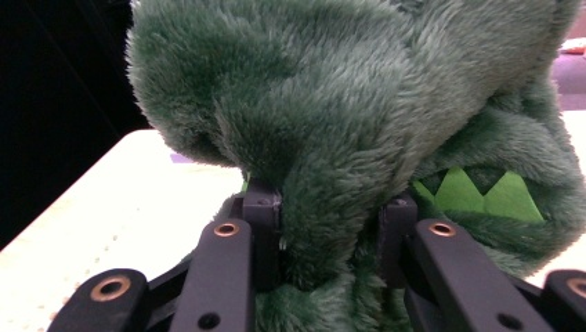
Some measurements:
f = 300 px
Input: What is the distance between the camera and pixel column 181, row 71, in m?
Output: 0.072 m or so.
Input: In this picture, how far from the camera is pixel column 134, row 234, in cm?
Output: About 37.9 cm from the camera.
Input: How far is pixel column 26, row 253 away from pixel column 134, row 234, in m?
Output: That's roughly 0.151 m.
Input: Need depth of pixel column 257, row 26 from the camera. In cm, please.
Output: It's about 6.6 cm away.
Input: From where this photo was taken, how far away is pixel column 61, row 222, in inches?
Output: That's 16.8 in.
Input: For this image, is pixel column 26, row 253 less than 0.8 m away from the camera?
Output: yes
